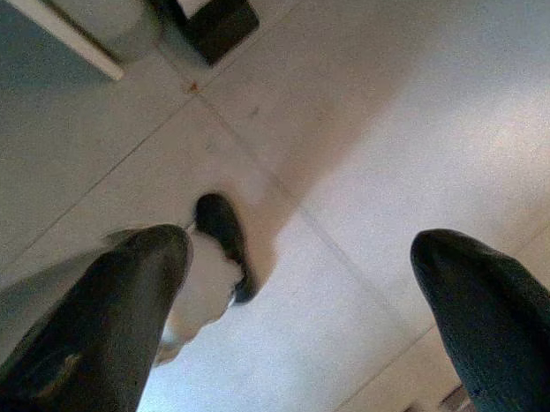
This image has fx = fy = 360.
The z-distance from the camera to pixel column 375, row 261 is 605 mm.
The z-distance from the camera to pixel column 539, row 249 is 596 mm.
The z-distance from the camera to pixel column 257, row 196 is 604 mm.
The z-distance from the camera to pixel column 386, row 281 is 607 mm.
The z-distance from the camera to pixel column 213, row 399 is 638 mm.
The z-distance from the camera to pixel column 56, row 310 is 65 mm.
